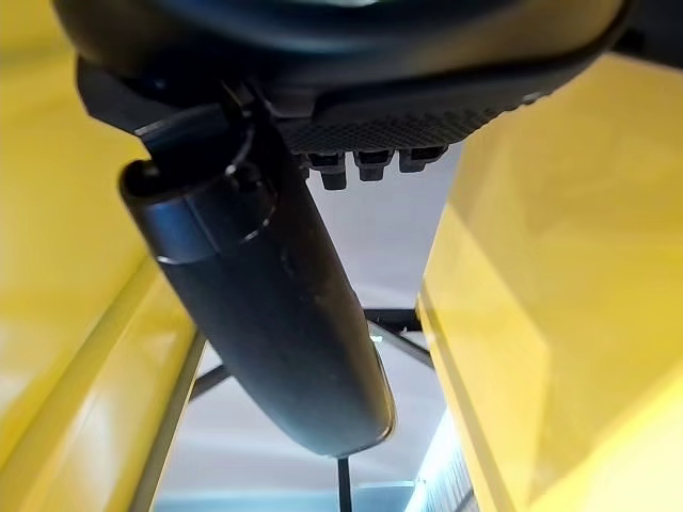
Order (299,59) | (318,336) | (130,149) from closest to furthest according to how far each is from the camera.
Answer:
(299,59) → (318,336) → (130,149)

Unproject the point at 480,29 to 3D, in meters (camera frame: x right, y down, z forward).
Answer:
(0.019, -0.032, 0.043)

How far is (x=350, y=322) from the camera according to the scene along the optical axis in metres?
0.072

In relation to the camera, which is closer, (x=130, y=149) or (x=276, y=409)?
(x=276, y=409)

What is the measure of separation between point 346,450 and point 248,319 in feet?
0.166

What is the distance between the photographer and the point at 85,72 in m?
0.049

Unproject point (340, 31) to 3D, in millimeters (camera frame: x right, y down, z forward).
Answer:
(0, -31, 42)

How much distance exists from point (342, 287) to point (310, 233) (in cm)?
1.5

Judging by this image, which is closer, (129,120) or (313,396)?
(129,120)

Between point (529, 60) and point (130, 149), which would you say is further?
point (130, 149)

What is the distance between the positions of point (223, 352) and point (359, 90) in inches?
2.22

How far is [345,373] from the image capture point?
0.073 m

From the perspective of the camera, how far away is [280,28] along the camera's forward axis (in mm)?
42

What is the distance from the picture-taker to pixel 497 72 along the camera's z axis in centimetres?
4.9

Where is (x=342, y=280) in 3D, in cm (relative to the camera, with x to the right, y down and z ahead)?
(0.0, 0.3, 7.2)

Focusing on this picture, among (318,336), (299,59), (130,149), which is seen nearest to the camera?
(299,59)

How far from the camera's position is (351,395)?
0.247 ft

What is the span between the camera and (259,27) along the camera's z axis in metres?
0.042

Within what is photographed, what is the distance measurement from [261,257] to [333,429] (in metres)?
0.048

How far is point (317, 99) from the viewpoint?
0.054 m

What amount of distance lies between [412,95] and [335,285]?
38mm

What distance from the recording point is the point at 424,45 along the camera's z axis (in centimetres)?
4.4

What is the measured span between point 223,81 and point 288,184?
1.8 cm
